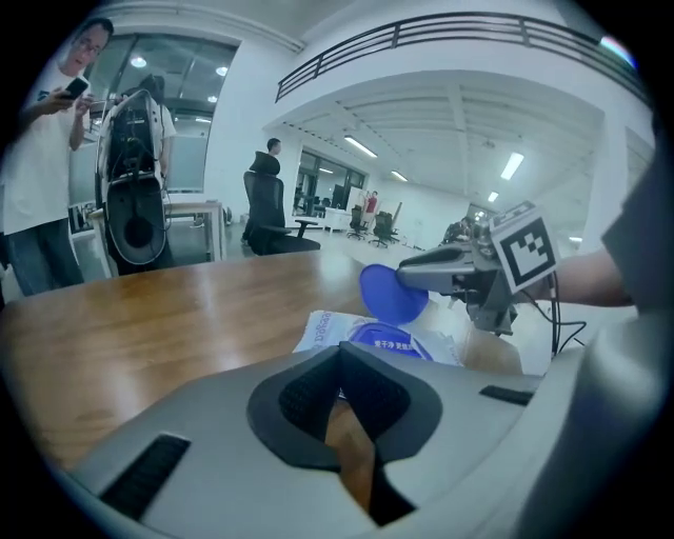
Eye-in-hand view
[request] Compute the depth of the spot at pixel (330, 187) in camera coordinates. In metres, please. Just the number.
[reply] 5.12
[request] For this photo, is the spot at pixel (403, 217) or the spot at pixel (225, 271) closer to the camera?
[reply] spot at pixel (225, 271)
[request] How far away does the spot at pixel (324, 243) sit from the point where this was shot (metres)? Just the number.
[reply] 3.96
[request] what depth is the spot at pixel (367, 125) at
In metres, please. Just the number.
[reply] 2.50
